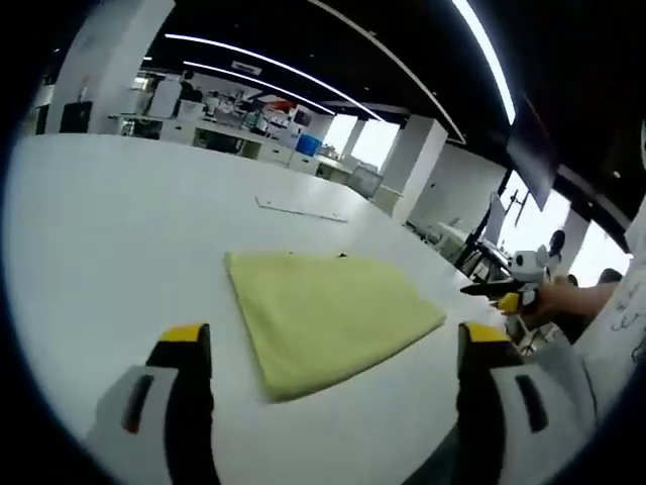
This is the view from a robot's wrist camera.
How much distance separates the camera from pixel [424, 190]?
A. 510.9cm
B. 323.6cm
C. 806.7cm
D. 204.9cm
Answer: A. 510.9cm
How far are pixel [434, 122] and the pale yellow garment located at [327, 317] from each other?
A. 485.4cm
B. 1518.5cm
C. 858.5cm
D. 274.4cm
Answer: A. 485.4cm
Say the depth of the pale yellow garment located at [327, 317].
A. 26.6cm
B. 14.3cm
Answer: A. 26.6cm
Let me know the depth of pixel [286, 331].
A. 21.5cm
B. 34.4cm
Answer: A. 21.5cm
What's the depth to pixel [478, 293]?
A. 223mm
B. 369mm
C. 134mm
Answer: B. 369mm
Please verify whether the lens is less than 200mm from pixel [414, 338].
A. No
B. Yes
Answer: A. No
